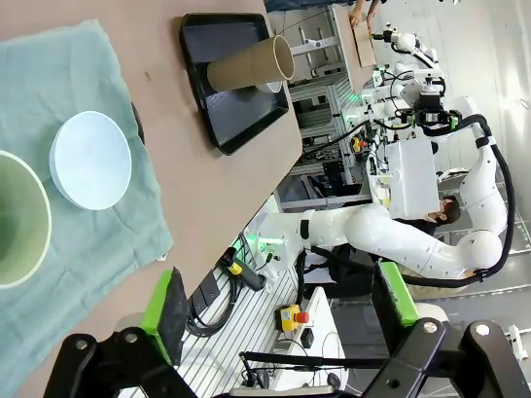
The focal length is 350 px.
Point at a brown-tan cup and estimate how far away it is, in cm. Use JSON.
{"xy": [266, 61], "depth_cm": 61.0}
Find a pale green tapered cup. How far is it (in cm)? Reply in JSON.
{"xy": [24, 203], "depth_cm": 20.0}
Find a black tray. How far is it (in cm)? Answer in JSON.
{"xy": [236, 115], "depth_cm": 77.3}
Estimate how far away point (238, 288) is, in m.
0.929
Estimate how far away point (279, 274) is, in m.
1.150
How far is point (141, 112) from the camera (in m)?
0.505
